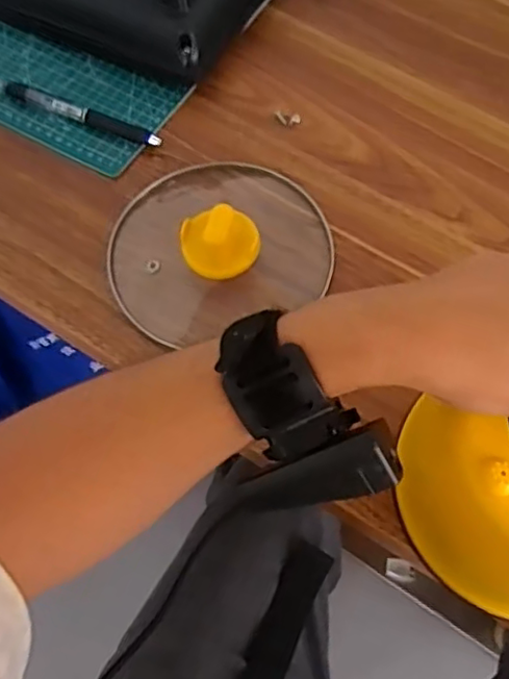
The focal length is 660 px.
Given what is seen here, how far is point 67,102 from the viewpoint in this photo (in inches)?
21.91

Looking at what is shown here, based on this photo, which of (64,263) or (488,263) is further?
(64,263)

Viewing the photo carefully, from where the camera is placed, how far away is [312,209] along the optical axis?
20.02 inches

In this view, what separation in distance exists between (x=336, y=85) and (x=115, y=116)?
0.608 feet

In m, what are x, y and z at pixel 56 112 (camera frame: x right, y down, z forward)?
(-0.155, -0.179, 0.554)

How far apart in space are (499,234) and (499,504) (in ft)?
0.894

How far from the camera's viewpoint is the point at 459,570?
388 millimetres

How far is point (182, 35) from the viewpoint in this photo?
0.539 metres

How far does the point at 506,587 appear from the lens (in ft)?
1.242

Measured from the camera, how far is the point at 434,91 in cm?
56.5

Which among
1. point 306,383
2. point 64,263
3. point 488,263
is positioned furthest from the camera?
point 64,263

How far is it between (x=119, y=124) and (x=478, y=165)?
28.9 cm

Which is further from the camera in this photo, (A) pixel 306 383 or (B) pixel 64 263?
(B) pixel 64 263

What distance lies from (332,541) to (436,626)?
484 millimetres

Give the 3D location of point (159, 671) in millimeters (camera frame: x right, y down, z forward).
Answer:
(-75, 268, 525)

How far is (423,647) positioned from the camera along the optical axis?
978 mm

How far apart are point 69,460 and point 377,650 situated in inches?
34.65

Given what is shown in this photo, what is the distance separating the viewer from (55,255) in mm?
504

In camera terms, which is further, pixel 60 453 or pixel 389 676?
pixel 389 676

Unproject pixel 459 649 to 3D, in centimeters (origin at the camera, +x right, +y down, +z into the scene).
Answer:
(31.2, 47.1, 95.6)

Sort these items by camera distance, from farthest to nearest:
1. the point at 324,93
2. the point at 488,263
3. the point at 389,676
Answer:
1. the point at 389,676
2. the point at 324,93
3. the point at 488,263

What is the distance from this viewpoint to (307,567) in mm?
565

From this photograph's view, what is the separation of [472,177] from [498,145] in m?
0.044
